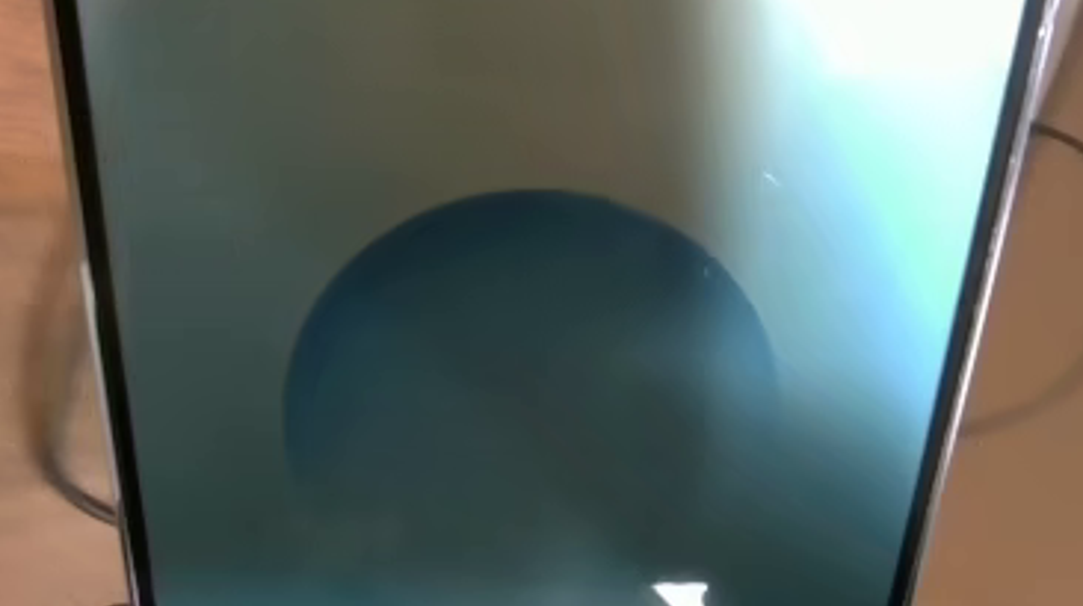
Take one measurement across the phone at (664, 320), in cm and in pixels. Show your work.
Physical span ≈ 7.0 cm
Opposite edges: (93, 320), (977, 320)
Span in the image = 977 - 93 = 884 px
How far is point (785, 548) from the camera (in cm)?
8.2
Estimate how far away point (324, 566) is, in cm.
8.3
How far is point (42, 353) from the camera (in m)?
0.238
